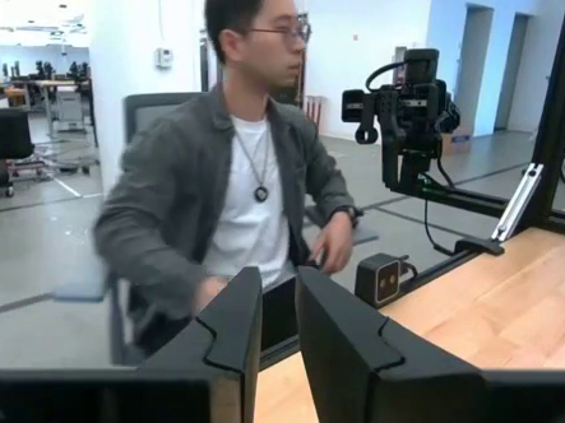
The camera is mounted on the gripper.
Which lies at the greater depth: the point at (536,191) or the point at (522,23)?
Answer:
the point at (522,23)
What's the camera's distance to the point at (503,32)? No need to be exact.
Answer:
5.1 m
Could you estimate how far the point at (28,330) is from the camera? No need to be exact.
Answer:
1.7 m
